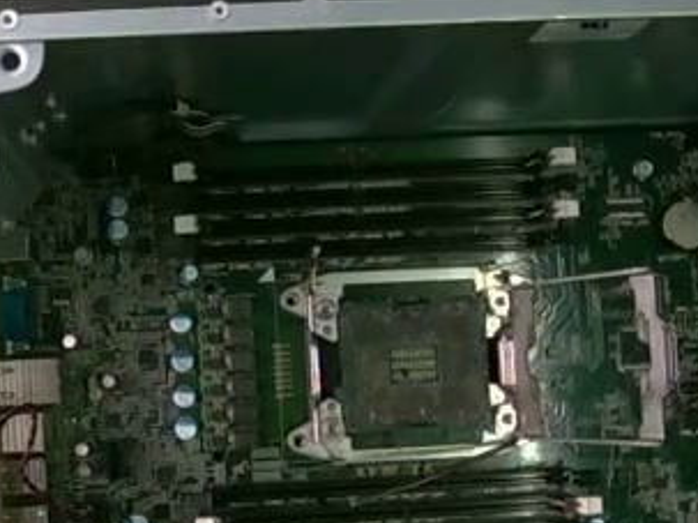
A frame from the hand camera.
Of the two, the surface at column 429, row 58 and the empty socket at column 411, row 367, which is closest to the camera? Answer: the surface at column 429, row 58
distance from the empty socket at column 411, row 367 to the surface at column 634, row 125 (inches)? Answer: 5.3 in
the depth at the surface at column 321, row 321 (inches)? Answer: 14.3 in
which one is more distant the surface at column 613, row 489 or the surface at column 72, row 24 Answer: the surface at column 613, row 489
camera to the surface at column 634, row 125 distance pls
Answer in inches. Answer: 15.8 in
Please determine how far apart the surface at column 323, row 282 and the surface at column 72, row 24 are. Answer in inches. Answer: 6.9 in
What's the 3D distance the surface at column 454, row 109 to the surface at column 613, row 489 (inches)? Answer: 6.5 in
